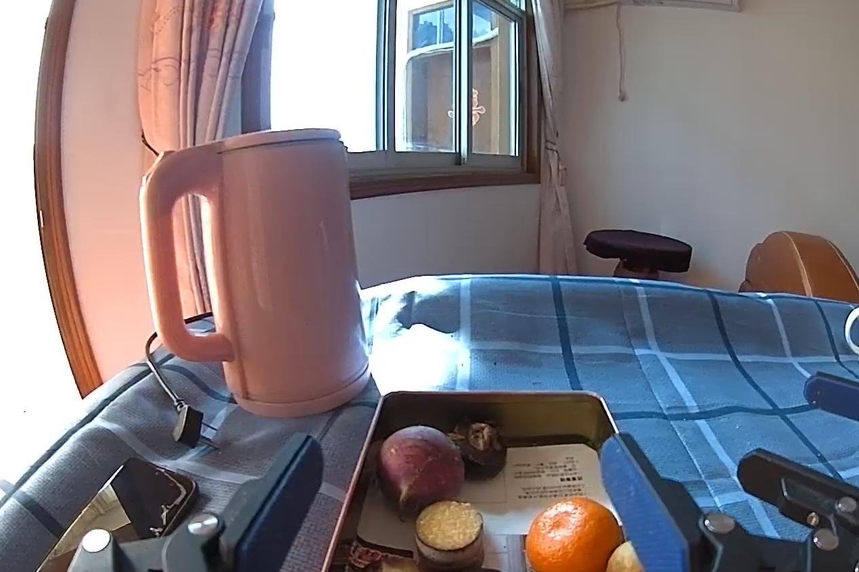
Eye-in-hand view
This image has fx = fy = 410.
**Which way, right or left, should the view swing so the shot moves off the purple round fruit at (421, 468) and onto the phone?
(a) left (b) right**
(a) left

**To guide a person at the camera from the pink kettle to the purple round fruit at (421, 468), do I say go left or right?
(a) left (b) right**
(b) right

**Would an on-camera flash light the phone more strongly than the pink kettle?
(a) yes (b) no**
(a) yes

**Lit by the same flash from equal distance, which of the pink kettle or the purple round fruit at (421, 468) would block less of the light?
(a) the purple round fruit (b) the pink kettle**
(a) the purple round fruit

